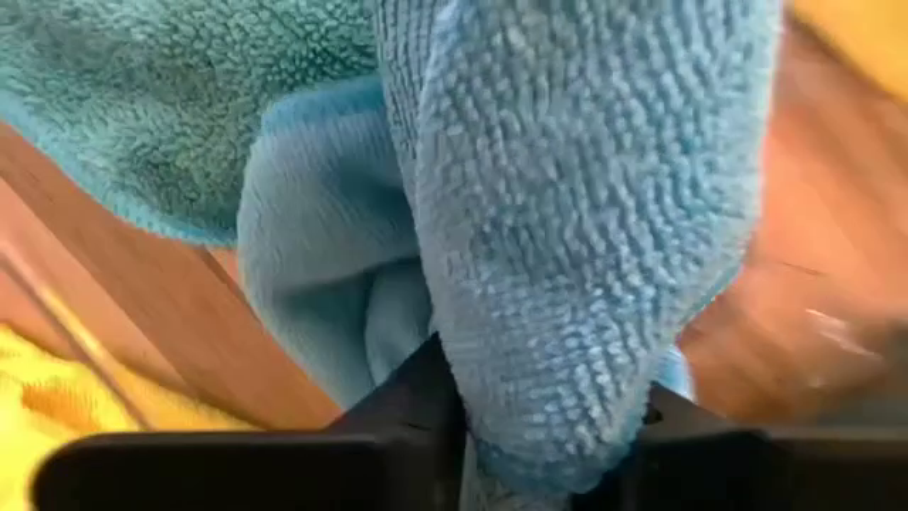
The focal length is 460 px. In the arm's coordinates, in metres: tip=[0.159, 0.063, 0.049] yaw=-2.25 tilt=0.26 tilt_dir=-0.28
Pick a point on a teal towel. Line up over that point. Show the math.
Teal towel: pixel (582, 243)
Going straight down, the gripper lands at: (506, 335)
Gap right in the picture ≈ 0.010 m
Gap up in the picture ≈ 0.026 m
Picture right, in the arm's axes = (cos(yaw), sin(yaw)) = (cos(-2.25), sin(-2.25)) = (-0.628, -0.778)
Picture up, in the arm's axes = (-sin(yaw), cos(yaw)) = (0.778, -0.628)
Move = gap right * picture right + gap up * picture up = 0.010 * (-0.628, -0.778) + 0.026 * (0.778, -0.628) = (0.014, -0.024) m
Target = tip + move = (0.159, 0.063) + (0.014, -0.024) = (0.173, 0.039) m
Distance to move = sqrt(0.014^2 + (-0.024)^2) = 0.028 m
Lined up before moving (within 0.02 m)? 0.028 >= 0.02, so no
